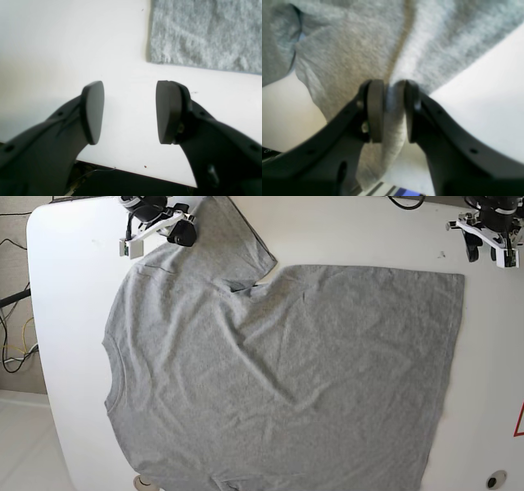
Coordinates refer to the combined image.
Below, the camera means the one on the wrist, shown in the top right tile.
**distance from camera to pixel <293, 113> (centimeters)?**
20.9 cm from the camera.

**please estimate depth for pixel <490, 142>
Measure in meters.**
It's about 0.083 m away.

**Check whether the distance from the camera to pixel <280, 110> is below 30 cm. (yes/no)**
Yes

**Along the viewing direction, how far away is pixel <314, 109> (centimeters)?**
Maybe 17.8 cm.

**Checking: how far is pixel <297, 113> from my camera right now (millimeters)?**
Around 202 mm.

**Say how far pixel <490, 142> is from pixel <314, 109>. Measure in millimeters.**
About 177 mm, straight-line.

